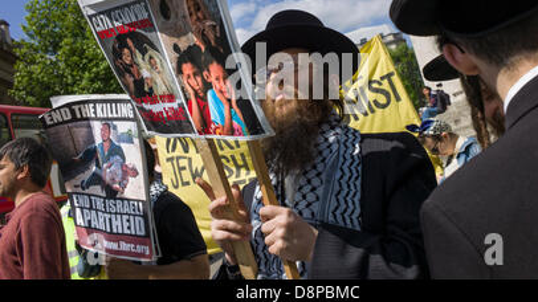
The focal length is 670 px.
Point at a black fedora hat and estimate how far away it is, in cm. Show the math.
Location: (301, 37)
Edge pixels: (249, 39), (357, 47)
Size in the image = sqrt((357 - 249)^2 + (47 - 39)^2) = 108 px
Actual size ≈ 37.2 cm
Distance from the camera = focal length * actual size / size in the image = 670 * 37.2 / 108 = 230.8 cm
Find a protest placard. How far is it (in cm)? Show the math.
Location: (104, 174)
Edge pixels: (80, 97), (130, 258)
Size in the image = sqrt((130 - 80)^2 + (258 - 97)^2) = 169 px
Actual size ≈ 57.8 cm
Distance from the camera = focal length * actual size / size in the image = 670 * 57.8 / 169 = 229.1 cm
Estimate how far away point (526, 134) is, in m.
1.30
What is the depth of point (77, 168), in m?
2.38
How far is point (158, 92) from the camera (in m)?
1.94
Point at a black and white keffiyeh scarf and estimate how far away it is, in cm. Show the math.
Location: (317, 192)
Edge pixels: (259, 278), (359, 133)
Size in the image = sqrt((359 - 259)^2 + (278 - 133)^2) = 176 px
Actual size ≈ 50.4 cm
Distance from the camera = focal length * actual size / size in the image = 670 * 50.4 / 176 = 191.9 cm
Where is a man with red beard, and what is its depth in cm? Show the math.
Location: (325, 172)
Edge pixels: (282, 11), (351, 278)
Size in the image = sqrt((351 - 282)^2 + (278 - 11)^2) = 276 px
Actual size ≈ 76.3 cm
Distance from the camera = focal length * actual size / size in the image = 670 * 76.3 / 276 = 185.2 cm
